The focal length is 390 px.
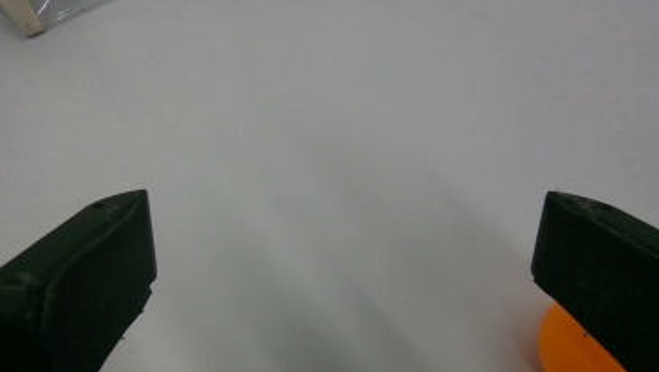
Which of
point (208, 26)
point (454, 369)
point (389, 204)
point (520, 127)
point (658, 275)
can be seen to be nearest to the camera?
point (658, 275)

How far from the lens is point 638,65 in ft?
0.695

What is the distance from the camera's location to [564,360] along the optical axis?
120 mm

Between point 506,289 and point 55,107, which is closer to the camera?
point 506,289

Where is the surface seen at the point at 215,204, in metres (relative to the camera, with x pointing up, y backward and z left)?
(-0.008, -0.167, 0.049)

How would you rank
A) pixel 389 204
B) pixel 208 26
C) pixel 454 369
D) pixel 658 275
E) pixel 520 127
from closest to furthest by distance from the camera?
pixel 658 275 < pixel 454 369 < pixel 389 204 < pixel 520 127 < pixel 208 26

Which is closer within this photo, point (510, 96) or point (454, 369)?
point (454, 369)

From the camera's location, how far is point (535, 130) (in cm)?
18.9

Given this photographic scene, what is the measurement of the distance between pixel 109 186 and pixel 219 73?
8.2 cm

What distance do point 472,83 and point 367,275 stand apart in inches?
4.62

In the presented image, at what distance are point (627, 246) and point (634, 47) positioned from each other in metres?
0.205

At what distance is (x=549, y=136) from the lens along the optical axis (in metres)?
0.188

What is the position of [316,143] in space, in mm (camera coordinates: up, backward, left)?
(20, -184, 6)

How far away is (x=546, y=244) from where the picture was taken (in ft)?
0.292

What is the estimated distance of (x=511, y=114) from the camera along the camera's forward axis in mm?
194

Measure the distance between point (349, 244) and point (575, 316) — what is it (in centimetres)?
8.6

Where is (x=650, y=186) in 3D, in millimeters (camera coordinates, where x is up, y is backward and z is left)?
(0, -174, -137)

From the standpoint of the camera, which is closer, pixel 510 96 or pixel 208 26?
pixel 510 96

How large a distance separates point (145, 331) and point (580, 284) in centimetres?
13.6

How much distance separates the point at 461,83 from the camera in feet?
0.672

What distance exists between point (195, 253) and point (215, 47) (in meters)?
0.124

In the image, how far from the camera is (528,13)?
0.771ft

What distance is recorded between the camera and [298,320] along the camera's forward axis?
144 millimetres
